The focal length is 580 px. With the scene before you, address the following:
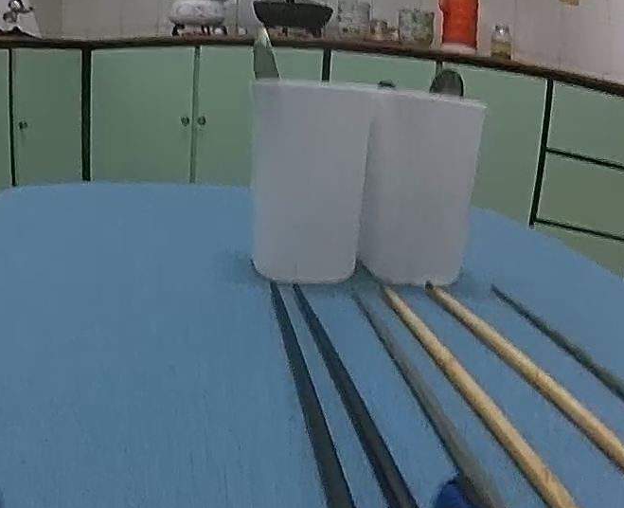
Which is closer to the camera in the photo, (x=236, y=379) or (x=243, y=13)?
(x=236, y=379)

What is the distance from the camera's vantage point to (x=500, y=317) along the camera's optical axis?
13.52 inches

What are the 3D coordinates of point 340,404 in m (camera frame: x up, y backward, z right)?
(-0.060, -0.230, 0.012)

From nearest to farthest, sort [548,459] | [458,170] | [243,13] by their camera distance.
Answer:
[548,459]
[458,170]
[243,13]

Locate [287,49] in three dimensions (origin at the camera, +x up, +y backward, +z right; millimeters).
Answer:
(691, -1886, -65)

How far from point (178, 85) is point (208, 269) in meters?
1.80

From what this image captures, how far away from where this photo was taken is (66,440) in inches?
7.17

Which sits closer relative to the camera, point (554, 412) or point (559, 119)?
point (554, 412)

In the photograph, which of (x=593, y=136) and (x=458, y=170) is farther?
(x=593, y=136)

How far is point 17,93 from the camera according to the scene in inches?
68.02

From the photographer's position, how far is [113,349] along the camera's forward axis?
0.25 meters

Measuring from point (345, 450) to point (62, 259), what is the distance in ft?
0.82

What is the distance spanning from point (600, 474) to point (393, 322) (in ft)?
0.48

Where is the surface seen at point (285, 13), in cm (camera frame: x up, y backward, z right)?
(90.0, -204.9, -7.2)

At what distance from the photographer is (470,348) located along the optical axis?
0.30 metres

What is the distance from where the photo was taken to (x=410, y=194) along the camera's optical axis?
1.198ft

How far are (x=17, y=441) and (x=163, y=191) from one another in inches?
16.97

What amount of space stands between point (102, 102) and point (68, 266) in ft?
6.41

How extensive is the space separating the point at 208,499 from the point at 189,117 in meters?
2.00

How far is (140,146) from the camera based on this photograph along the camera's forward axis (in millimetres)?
2111

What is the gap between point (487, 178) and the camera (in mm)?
1838

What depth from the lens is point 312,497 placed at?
173 millimetres

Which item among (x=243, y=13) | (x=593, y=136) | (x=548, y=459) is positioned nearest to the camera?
(x=548, y=459)
